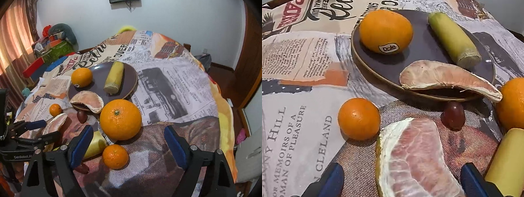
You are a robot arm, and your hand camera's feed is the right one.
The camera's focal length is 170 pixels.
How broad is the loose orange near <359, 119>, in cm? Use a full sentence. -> The true width of the loose orange near <359, 119> is 3.3 centimetres.
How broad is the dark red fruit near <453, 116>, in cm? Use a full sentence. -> The true width of the dark red fruit near <453, 116> is 2.3 centimetres.
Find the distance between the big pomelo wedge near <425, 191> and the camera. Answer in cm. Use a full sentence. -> The big pomelo wedge near <425, 191> is at a depth of 9.1 centimetres.
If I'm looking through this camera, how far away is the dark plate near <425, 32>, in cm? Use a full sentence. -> Along the camera's viewing axis, the dark plate near <425, 32> is 24.3 centimetres out.
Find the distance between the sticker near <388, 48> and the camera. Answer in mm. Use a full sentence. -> The distance between the lens and the sticker near <388, 48> is 178 millimetres.
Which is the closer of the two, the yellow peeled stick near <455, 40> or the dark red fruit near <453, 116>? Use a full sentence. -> From the camera's viewpoint, the closer of the yellow peeled stick near <455, 40> and the dark red fruit near <453, 116> is the dark red fruit.
